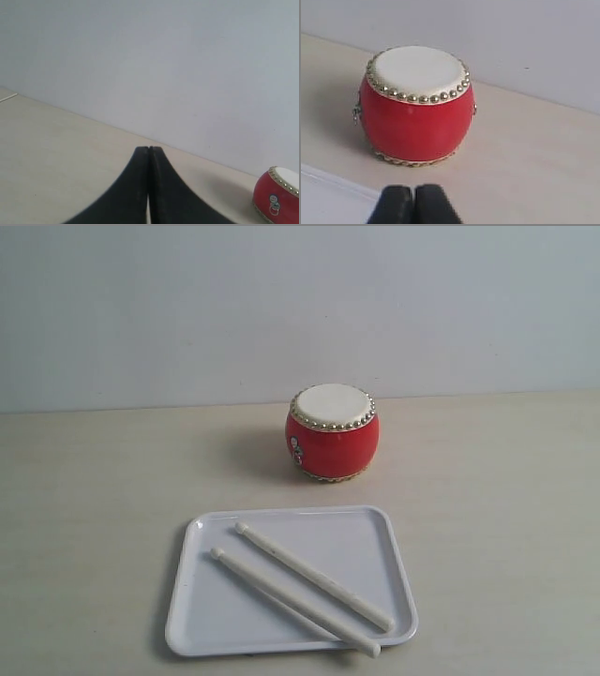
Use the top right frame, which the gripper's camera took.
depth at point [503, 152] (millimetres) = 630
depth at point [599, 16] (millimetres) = 643
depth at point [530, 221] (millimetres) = 544
